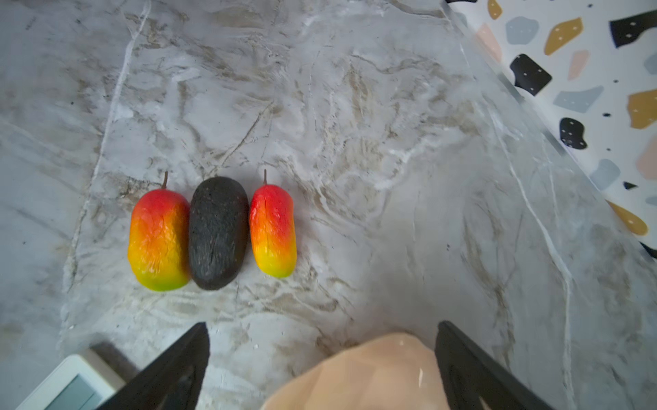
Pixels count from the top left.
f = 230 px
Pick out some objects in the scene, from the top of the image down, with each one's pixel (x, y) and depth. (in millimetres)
- terrazzo pattern board: [424, 194], 271 mm
- red yellow mango: [271, 223], 198 mm
- dark avocado: [219, 227], 185 mm
- red yellow mango: [157, 250], 181 mm
- white digital device: [82, 381], 176 mm

